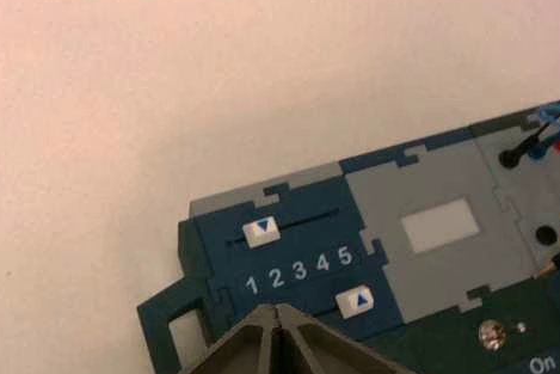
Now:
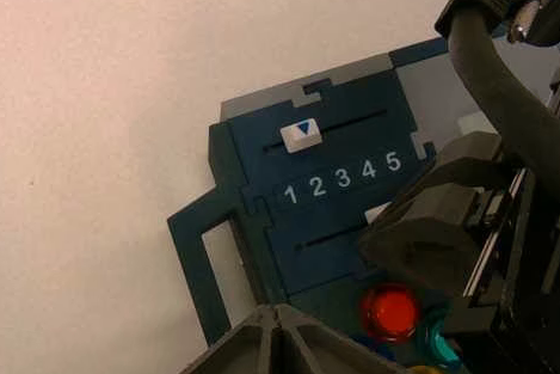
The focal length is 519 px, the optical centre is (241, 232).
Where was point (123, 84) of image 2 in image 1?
[101, 184]
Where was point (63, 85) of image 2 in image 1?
[45, 184]
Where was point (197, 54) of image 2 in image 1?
[170, 159]
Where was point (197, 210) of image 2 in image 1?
[166, 298]
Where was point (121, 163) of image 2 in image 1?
[95, 256]
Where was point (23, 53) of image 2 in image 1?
[10, 155]
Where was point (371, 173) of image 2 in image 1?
[325, 266]
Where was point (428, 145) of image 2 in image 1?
[375, 241]
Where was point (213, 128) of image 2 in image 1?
[182, 224]
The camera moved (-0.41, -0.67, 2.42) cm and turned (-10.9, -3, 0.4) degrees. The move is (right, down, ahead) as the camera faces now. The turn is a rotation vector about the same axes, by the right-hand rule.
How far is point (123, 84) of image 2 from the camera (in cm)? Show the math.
In image 1: (101, 184)
Lens distortion: small
Without the rotation = (101, 184) rotated by (10.9, 3, -0.4) degrees = (125, 84)
Shift in x = 125 - 123 = 2 px, too small to triangulate
Depth ≈ 36.1 cm
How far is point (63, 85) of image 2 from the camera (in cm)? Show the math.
In image 1: (45, 184)
Lens distortion: small
Without the rotation = (45, 184) rotated by (10.9, 3, -0.4) degrees = (68, 85)
Shift in x = 68 - 63 = 5 px, too small to triangulate
Depth ≈ 35.8 cm
